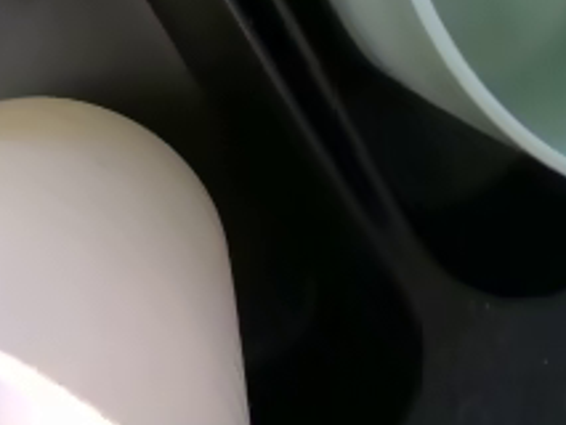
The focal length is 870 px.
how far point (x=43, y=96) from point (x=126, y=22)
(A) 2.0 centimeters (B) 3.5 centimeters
(A) 2.0 centimeters
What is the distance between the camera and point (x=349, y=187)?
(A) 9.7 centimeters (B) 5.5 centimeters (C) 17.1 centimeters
(C) 17.1 centimeters
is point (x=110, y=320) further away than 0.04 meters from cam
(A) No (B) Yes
(B) Yes
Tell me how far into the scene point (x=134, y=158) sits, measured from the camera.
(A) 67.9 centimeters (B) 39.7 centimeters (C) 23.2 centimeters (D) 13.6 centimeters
(D) 13.6 centimeters
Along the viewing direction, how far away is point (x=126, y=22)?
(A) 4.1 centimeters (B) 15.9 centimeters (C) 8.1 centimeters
(B) 15.9 centimeters
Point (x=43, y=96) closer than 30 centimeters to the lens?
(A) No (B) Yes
(B) Yes
